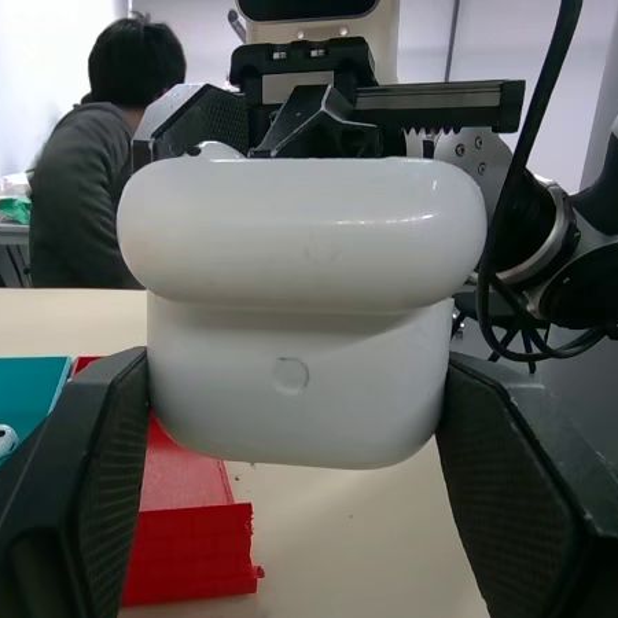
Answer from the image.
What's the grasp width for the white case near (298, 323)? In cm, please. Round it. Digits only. 5
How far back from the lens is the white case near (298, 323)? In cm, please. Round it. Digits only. 8
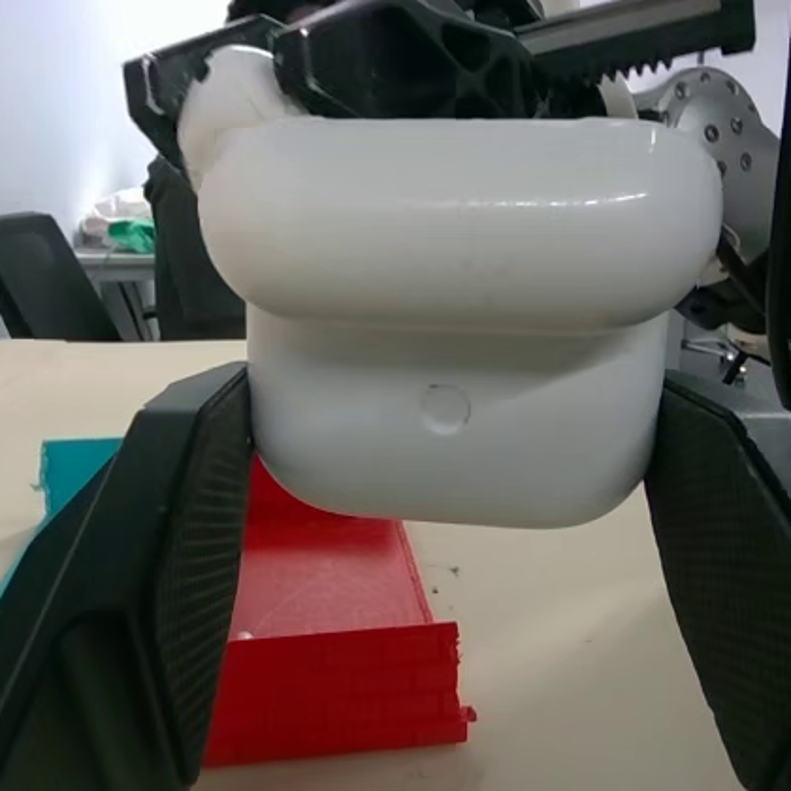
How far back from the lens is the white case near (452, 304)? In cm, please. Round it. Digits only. 8
